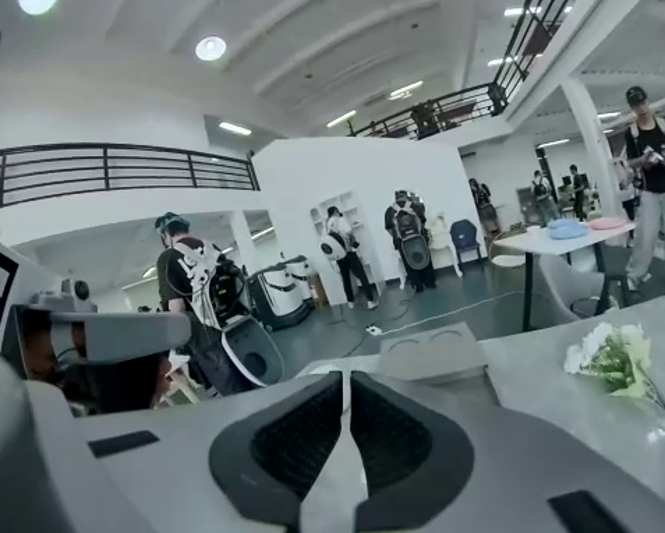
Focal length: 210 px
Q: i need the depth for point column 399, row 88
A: Depth: 19.6 ft.
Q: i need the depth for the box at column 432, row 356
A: Depth: 1.4 ft.
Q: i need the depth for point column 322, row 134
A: Depth: 24.9 ft.
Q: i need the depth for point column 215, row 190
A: Depth: 11.5 ft.
